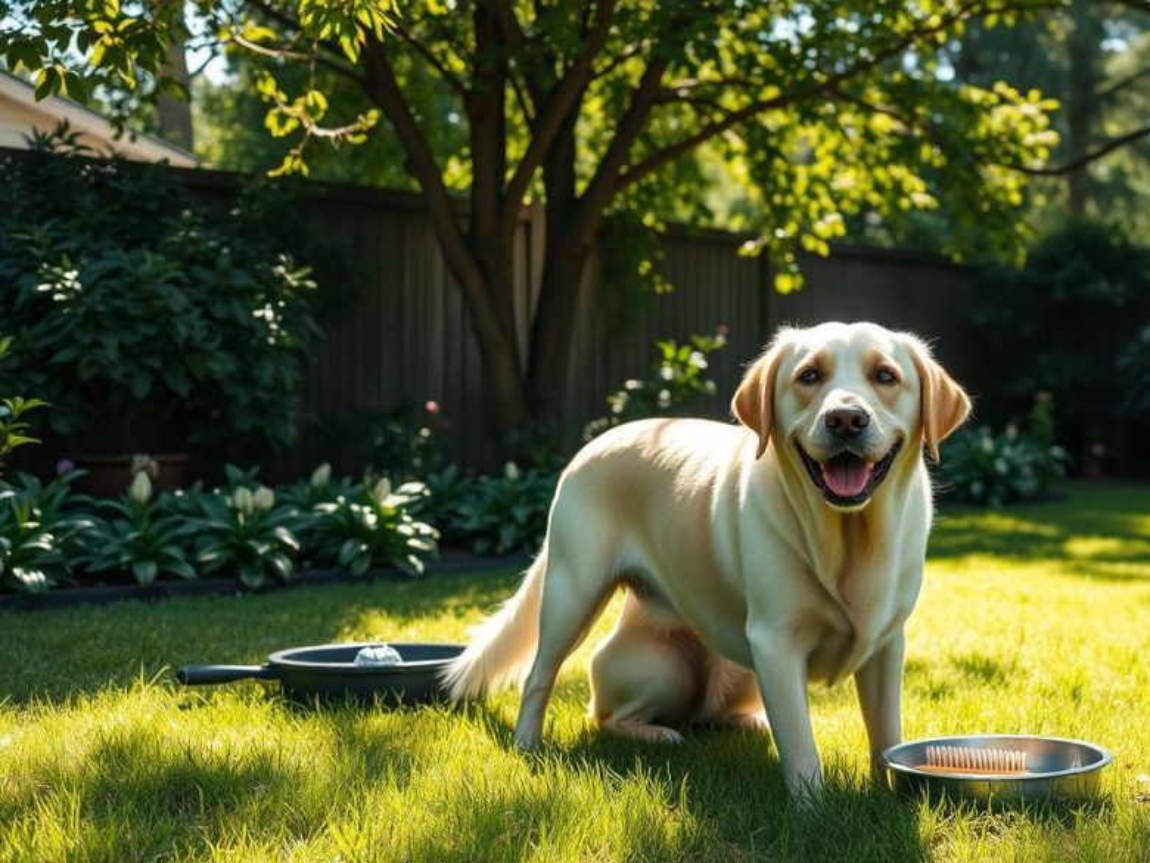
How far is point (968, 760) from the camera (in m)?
3.148
